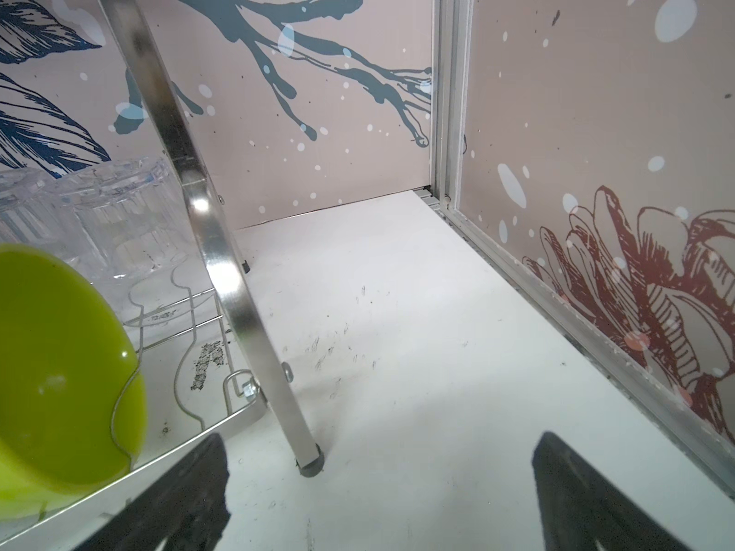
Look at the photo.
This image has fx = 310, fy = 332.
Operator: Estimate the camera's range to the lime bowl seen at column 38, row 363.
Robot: 160 mm from the camera.
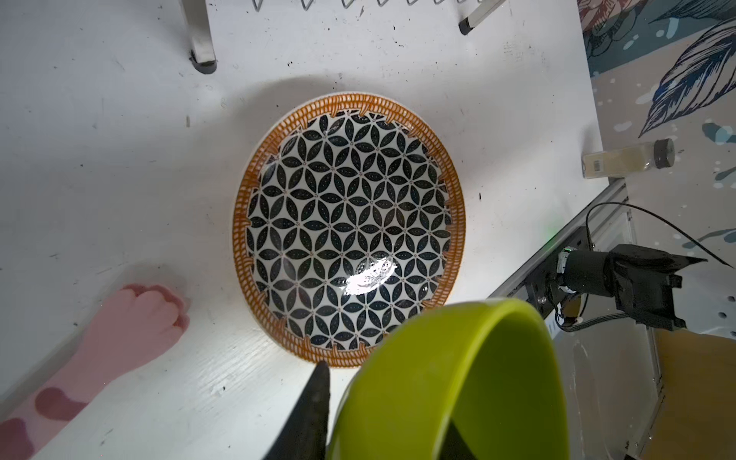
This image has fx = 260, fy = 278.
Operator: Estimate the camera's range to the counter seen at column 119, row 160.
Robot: 173 mm from the camera.
